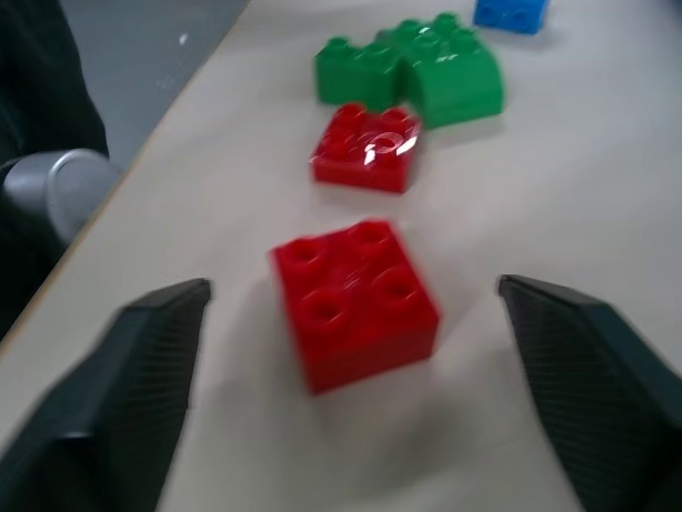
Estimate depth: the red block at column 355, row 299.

9.8 centimeters

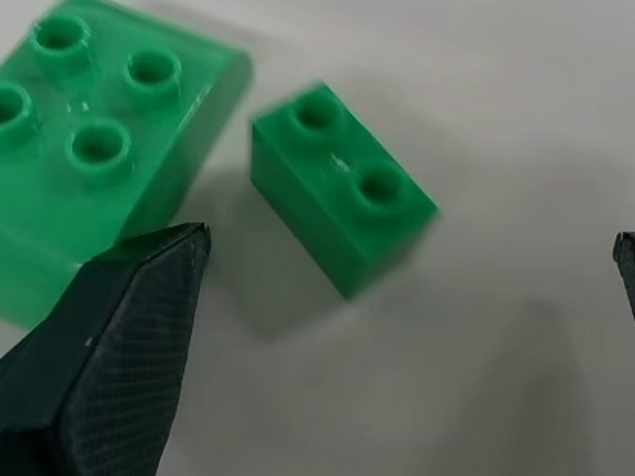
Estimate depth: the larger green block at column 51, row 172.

9.5 centimeters

